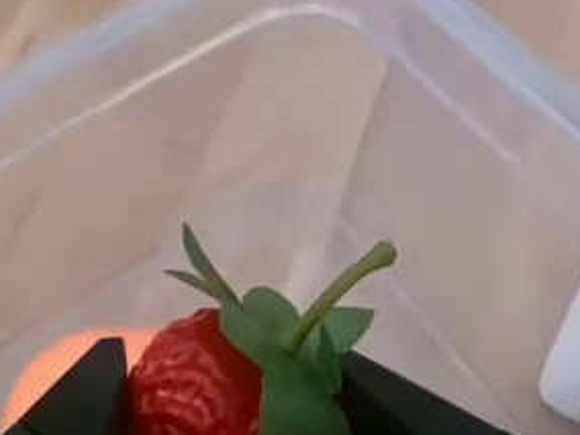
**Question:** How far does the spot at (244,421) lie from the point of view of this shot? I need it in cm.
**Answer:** 8.7 cm.

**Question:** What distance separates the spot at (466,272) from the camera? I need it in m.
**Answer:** 0.188 m.

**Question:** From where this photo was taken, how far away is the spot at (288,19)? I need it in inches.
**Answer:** 9.3 in.

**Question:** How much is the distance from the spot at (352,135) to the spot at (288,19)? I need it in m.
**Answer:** 0.053 m.

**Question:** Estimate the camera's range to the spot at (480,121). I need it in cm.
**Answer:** 21.2 cm.

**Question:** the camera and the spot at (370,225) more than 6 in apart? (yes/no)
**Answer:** Yes.

